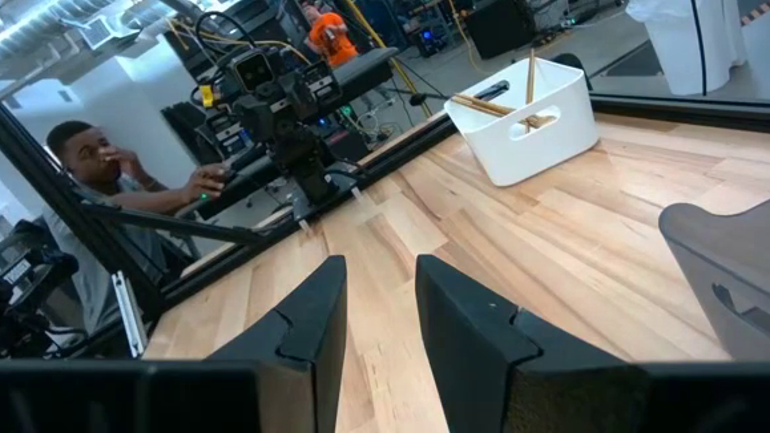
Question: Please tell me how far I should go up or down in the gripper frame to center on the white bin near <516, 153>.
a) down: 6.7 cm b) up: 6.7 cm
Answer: a

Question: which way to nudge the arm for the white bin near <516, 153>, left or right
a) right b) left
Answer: a

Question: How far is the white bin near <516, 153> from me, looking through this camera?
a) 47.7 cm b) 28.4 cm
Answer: a

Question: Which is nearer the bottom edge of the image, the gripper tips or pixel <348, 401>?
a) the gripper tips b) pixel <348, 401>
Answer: b

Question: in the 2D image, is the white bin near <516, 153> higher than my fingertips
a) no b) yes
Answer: b

